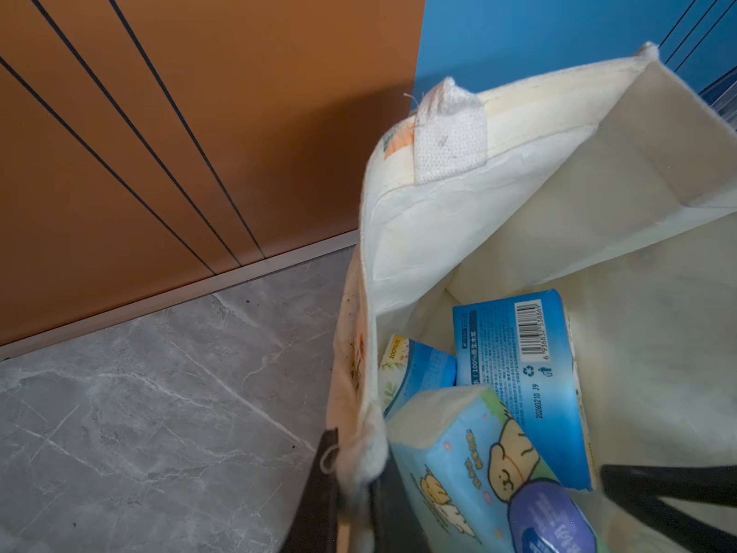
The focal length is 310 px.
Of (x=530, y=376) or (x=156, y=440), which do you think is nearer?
(x=530, y=376)

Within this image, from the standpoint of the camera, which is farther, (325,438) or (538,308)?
(538,308)

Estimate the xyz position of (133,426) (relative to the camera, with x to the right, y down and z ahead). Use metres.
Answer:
(-0.266, 0.159, 0.342)

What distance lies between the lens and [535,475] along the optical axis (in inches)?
6.57

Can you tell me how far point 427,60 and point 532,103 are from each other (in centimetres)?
17.5

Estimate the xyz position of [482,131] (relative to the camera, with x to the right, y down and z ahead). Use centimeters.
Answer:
(5.0, -6.1, 13.9)

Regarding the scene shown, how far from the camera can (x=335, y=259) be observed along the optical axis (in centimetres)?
42.4

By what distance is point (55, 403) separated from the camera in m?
0.350

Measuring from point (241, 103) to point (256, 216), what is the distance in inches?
5.51

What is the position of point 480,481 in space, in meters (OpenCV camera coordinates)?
(0.057, 0.098, 0.162)

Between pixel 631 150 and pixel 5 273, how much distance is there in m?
0.523

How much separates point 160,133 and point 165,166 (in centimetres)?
3.2

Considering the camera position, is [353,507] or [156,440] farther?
[156,440]

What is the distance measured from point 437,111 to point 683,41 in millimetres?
452

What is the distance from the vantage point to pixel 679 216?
15.2 centimetres

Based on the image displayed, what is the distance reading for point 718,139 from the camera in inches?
5.03

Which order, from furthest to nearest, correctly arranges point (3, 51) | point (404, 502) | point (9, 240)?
point (9, 240) → point (3, 51) → point (404, 502)

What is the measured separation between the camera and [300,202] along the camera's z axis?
0.376 m

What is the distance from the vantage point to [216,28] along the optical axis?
200mm

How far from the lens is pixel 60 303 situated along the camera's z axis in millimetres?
369

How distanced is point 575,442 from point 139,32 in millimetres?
373

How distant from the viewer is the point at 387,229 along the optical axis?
6.37 inches

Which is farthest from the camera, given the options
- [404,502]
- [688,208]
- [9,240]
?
[9,240]
